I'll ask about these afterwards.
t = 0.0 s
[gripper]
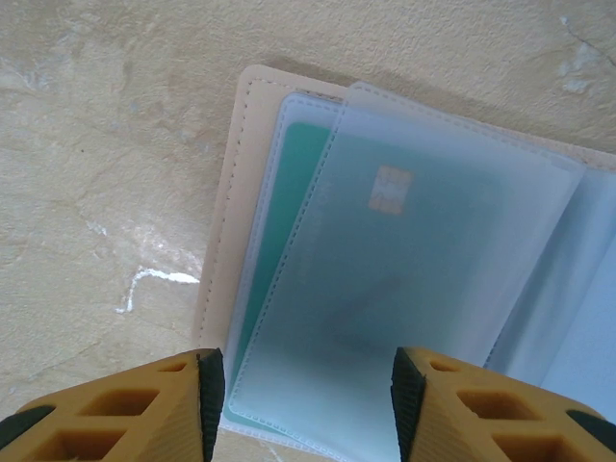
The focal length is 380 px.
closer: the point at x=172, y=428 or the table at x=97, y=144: the point at x=172, y=428
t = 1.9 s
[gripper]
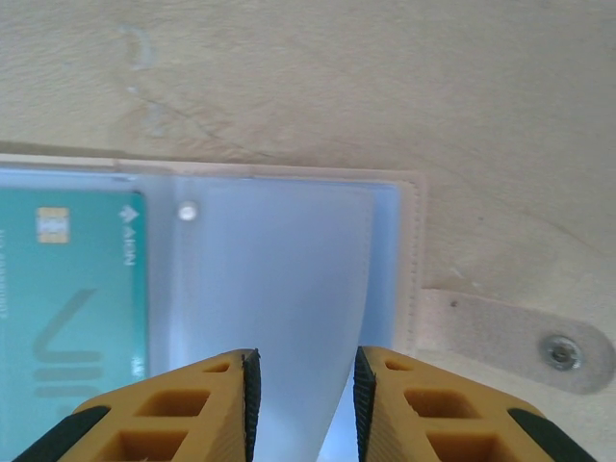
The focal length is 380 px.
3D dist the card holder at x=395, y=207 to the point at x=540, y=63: 7.2 cm
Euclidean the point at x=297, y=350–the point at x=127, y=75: 10.6 cm
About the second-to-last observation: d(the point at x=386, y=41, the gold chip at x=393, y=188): 3.7 cm
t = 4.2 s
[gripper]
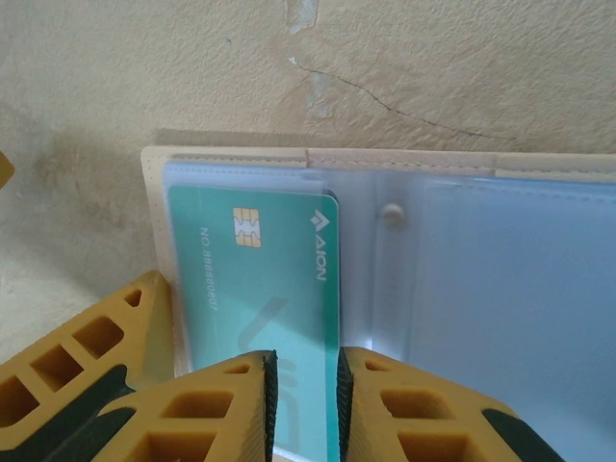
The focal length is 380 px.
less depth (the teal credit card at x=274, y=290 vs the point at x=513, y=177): the point at x=513, y=177
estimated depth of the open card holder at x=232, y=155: 11.2 cm
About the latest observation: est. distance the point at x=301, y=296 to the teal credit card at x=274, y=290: 0.9 cm
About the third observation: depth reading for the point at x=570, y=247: 7.5 cm
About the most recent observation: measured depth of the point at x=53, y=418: 8.4 cm
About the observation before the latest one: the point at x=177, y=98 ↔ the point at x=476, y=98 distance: 10.2 cm
